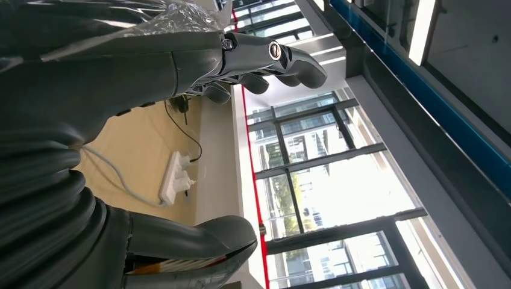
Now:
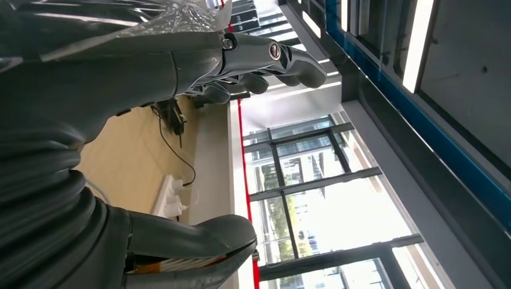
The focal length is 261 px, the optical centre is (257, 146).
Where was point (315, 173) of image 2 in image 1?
[319, 151]
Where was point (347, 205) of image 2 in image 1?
[352, 180]
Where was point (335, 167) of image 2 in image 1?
[339, 145]
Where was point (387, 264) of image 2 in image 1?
[390, 237]
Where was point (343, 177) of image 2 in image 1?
[347, 153]
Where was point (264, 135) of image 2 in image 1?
[267, 114]
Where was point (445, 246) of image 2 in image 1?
[447, 218]
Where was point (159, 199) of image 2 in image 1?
[168, 174]
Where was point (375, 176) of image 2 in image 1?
[380, 152]
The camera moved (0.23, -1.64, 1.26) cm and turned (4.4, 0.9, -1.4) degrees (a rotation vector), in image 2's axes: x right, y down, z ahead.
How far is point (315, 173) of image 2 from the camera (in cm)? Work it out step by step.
In image 1: (319, 151)
Lens distortion: small
Corrected for the turn = (319, 151) rotated by (-4.4, -0.9, 1.4) degrees = (315, 173)
Disparity in x = 315 − 315 = 0 px, too small to triangulate
Depth ≈ 408.9 cm
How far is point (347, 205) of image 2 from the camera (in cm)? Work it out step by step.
In image 1: (352, 180)
Lens distortion: small
Corrected for the turn = (352, 180) rotated by (-4.4, -0.9, 1.4) degrees = (348, 203)
Disparity in y = 203 − 205 = -2 px, too small to triangulate
Depth ≈ 365.3 cm
